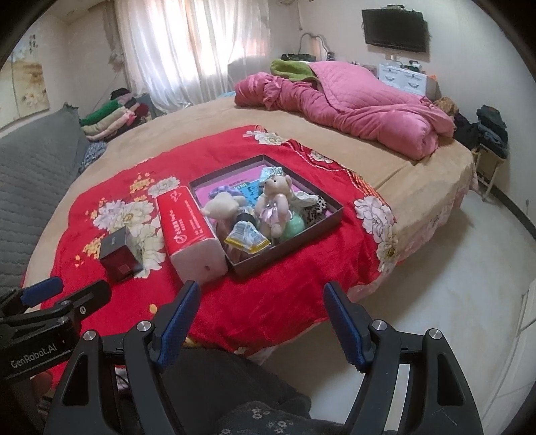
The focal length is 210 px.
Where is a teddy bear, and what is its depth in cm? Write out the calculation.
Location: (272, 210)
Opposite edges: (272, 238), (273, 175)
Size in the image = √((273 - 272)² + (238 - 175)²) = 63 px
Actual size ≈ 10.3 cm
Distance = focal length · actual size / size in the image = 210 · 10.3 / 63 = 34.3 cm
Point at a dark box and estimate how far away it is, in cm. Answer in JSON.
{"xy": [121, 257], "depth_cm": 33.0}
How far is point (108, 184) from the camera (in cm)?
63.9
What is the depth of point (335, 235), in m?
0.359
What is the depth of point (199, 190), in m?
0.504
